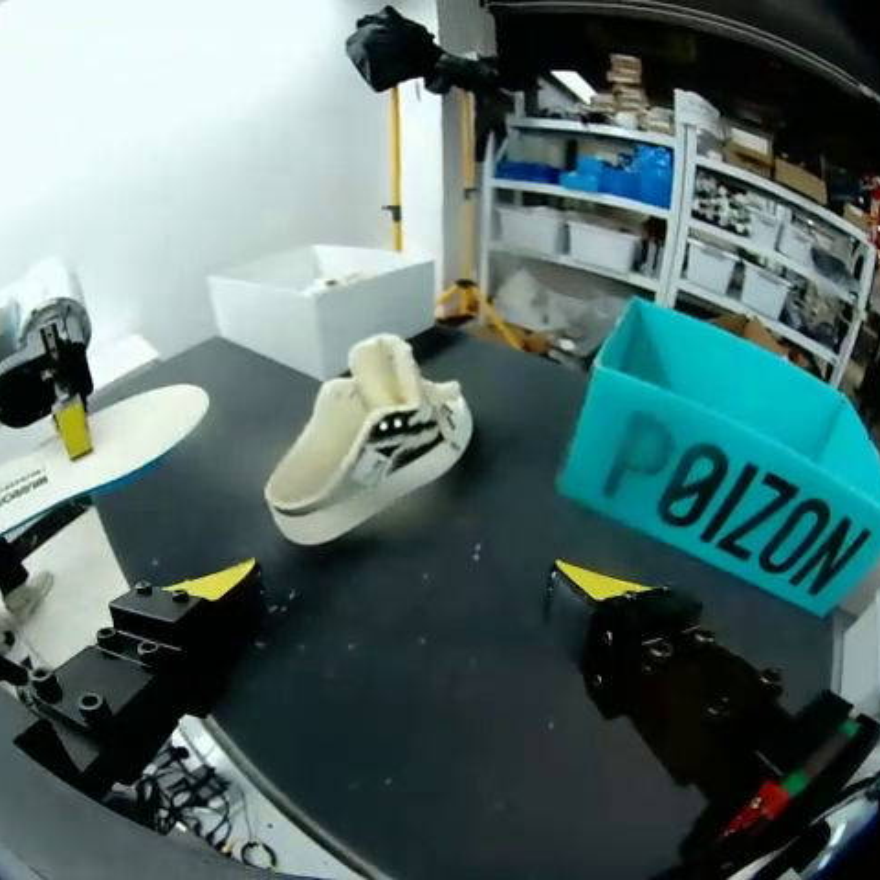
Sweeping a sheet leftward across the whole view, which ends up covered last: the shoe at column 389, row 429 or the teal shoebox? the shoe
If the teal shoebox were in the middle of the frame, which direction, left or right, would the camera turn to put the shoe there instead? left
